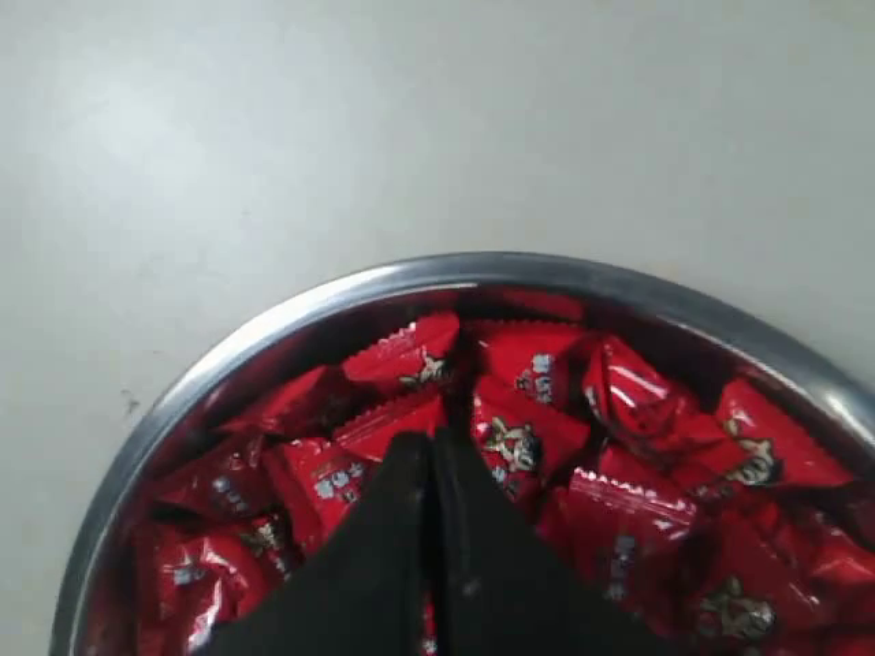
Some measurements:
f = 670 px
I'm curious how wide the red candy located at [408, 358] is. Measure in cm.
Side to side, the width of the red candy located at [408, 358] is about 1.4cm.

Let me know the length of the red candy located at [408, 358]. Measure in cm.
In real life, the red candy located at [408, 358] is about 2.8cm long.

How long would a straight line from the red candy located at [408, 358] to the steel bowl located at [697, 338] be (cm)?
The vector from the red candy located at [408, 358] to the steel bowl located at [697, 338] has a length of 6.6cm.

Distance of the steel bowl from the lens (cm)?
The steel bowl appears at a camera distance of 14.2cm.

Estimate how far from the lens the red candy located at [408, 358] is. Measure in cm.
The image puts the red candy located at [408, 358] at a depth of 16.5cm.

